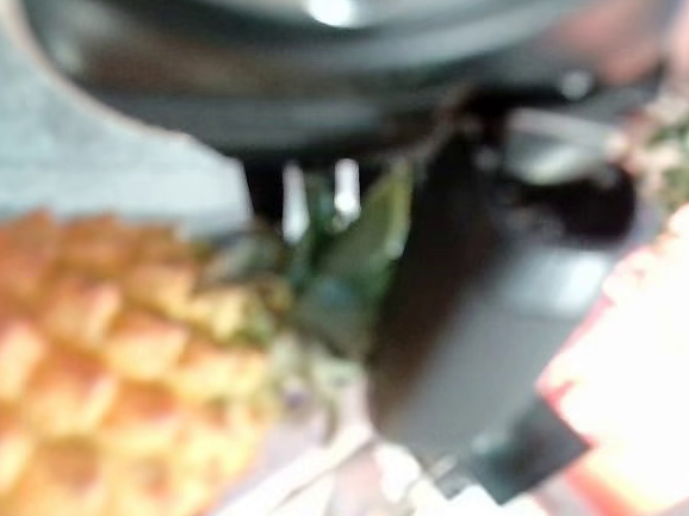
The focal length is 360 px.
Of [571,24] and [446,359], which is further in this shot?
[446,359]

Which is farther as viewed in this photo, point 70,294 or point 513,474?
point 513,474

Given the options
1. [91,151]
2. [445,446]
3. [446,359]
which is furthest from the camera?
[91,151]

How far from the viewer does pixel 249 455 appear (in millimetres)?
89

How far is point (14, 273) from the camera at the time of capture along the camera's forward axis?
7.3cm

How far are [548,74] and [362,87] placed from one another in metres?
0.027

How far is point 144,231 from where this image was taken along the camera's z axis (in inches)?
3.65

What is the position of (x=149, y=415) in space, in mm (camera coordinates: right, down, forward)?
(-39, 31, 71)

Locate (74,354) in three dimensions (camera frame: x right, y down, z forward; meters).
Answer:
(-0.051, 0.018, 0.068)

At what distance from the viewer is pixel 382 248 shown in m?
0.100

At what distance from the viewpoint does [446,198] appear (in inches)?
2.33

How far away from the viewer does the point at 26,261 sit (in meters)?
0.075

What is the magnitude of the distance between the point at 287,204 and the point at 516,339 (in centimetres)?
8.5

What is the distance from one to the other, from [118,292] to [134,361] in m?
0.015

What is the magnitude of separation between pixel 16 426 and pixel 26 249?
37 millimetres

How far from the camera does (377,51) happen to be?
0.173ft

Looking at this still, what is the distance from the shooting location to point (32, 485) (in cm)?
5.8

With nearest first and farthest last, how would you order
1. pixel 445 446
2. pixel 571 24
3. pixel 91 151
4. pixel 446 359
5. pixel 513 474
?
pixel 571 24, pixel 446 359, pixel 445 446, pixel 91 151, pixel 513 474

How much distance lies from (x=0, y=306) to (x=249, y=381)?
5.0 centimetres

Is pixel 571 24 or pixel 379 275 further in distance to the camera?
pixel 379 275

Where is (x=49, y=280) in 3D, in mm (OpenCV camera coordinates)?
(-60, 5, 74)

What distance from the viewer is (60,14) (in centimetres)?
5.2

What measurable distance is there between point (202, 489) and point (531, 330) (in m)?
0.076
